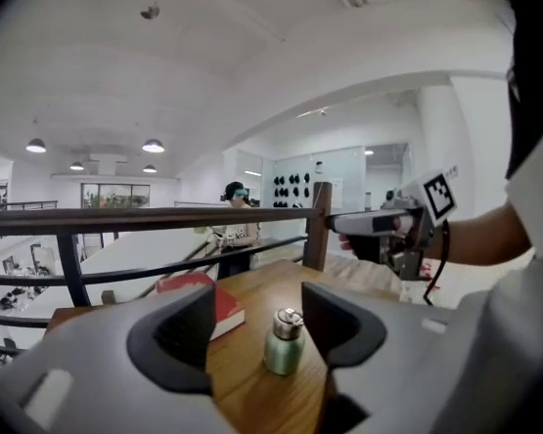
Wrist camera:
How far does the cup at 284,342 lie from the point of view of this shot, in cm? 19.7 cm
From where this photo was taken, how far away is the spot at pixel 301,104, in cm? 136.4 cm
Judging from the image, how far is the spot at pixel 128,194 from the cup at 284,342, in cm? 659.9 cm
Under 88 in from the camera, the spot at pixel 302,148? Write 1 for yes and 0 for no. 0
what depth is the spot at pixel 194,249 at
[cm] 185.2 cm
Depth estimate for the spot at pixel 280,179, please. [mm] 4163 mm
